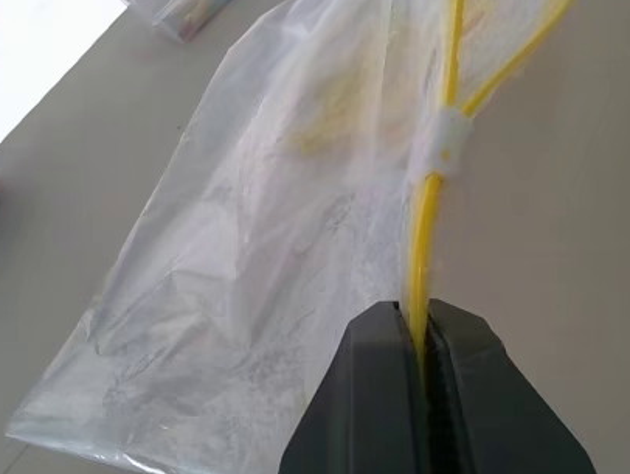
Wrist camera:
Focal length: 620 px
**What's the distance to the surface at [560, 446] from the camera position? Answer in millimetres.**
Roughly 63 millimetres from the viewpoint.

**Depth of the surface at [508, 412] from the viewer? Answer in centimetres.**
I'd estimate 6.6 centimetres.

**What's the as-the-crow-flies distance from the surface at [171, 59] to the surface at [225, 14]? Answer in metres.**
Roughly 0.055 metres in a straight line.

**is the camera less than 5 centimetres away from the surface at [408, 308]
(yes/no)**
No

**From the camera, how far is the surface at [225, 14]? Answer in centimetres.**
Somewhere near 45.4 centimetres.

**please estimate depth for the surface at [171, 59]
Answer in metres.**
0.473 metres from the camera.

